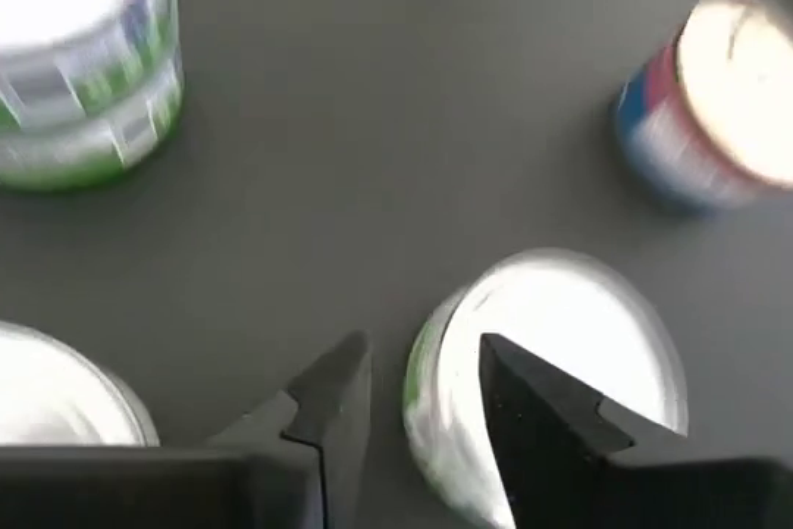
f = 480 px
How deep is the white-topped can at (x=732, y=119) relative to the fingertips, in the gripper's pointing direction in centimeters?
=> 10.9 centimeters
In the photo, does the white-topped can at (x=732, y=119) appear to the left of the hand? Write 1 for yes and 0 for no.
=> 0
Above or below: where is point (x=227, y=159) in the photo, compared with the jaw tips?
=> above
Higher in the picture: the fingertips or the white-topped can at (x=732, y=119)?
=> the white-topped can at (x=732, y=119)
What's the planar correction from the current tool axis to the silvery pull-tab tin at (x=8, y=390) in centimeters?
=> 9.3 centimeters left, 0.6 centimeters down
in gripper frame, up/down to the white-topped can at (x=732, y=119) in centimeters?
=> 4.5 centimeters up
